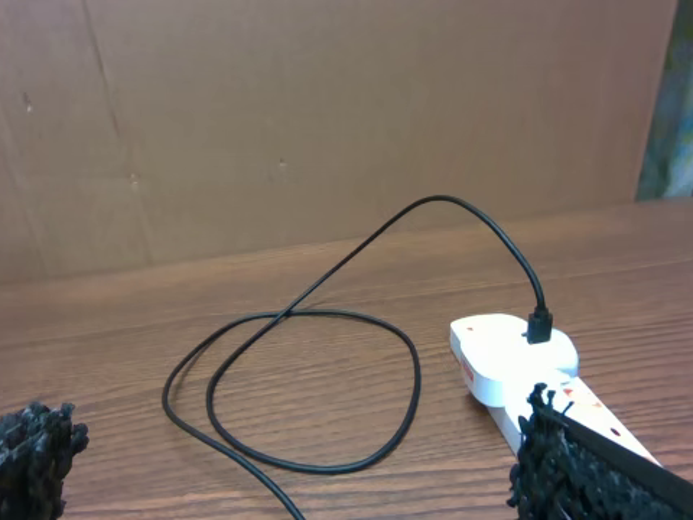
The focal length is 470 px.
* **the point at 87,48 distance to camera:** 19.9in
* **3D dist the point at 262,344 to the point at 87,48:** 15.5in
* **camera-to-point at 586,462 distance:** 3.1in
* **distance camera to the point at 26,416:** 3.0in
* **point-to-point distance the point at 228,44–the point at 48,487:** 21.1in
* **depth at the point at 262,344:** 17.1in
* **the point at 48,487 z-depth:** 3.2in
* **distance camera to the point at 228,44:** 20.7in
